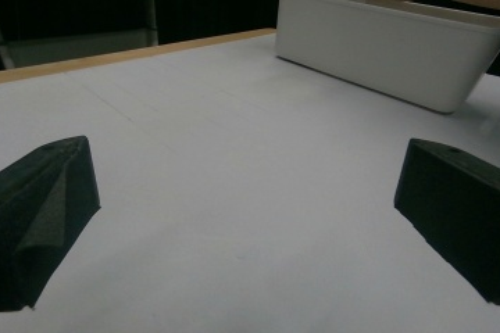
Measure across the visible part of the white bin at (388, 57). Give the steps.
Actual span ≈ 25.8 cm
Edge pixels: (277, 33), (488, 67)
Span in pixels = √((488 - 277)² + (67 - 33)²) = 214 px
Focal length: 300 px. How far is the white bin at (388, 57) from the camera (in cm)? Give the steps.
Distance from the camera = focal length · actual span / span in pixels = 300 · 25.8 / 214 = 36.2 cm
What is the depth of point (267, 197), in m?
0.215
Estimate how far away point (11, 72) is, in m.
0.394
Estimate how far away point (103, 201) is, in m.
0.198
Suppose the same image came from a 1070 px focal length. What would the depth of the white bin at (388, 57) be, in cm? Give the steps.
Distance from the camera = focal length · actual span / span in pixels = 1070 · 25.8 / 214 = 129.0 cm
